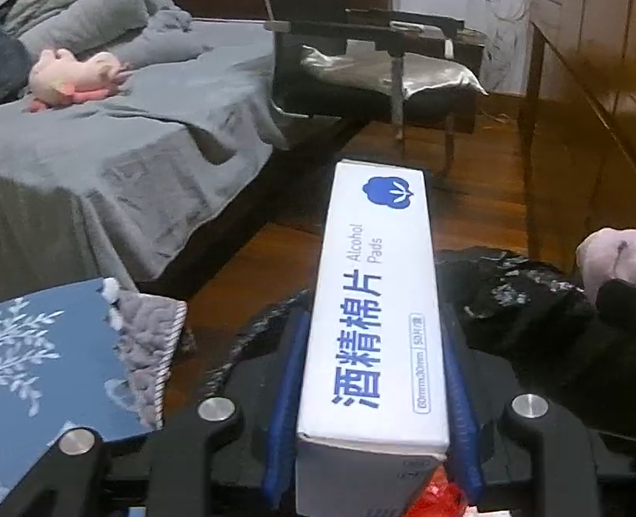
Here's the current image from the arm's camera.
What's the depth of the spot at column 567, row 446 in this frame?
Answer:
6.6 cm
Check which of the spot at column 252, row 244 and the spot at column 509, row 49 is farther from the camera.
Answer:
The spot at column 509, row 49
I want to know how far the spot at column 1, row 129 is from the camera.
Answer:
97.7 cm
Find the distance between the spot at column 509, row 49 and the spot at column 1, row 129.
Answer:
228.9 cm
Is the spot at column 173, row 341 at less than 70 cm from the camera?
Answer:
Yes
